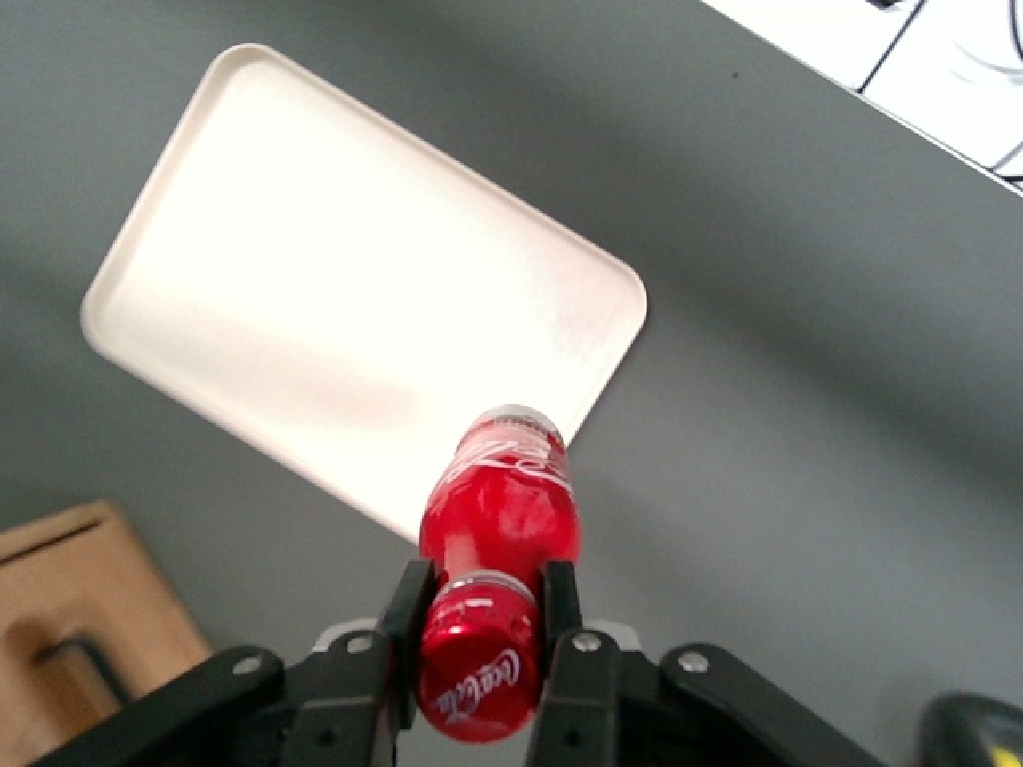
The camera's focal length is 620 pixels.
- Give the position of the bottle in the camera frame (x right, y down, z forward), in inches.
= (-0.2, 1.4, 6.3)
